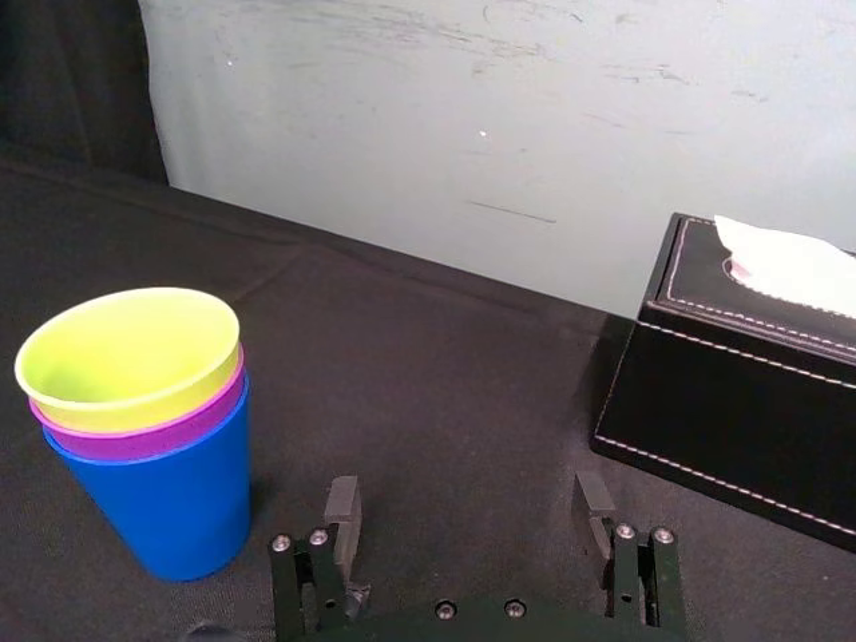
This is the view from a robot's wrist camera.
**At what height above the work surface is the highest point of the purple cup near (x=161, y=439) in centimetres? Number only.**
9.2

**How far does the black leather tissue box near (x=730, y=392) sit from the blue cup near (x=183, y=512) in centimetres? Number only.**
22.6

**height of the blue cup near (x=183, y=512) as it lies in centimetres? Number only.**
8.0

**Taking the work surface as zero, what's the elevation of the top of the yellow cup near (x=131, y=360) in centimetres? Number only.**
10.6

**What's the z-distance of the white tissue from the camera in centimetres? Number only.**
24.5

